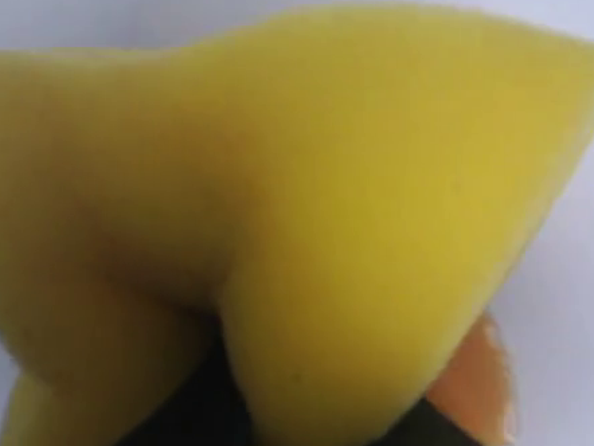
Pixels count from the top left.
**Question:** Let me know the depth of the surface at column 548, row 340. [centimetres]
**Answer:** 14.2 centimetres or so.

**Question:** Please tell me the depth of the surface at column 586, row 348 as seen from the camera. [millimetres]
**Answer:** I'd say 140 millimetres.

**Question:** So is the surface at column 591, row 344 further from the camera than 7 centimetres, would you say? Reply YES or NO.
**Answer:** YES.

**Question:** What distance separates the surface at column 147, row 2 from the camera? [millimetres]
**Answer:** Roughly 158 millimetres from the viewpoint.

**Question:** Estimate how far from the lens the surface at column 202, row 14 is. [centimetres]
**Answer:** Roughly 15.4 centimetres from the viewpoint.

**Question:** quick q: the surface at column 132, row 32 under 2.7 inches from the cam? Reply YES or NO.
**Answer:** NO.

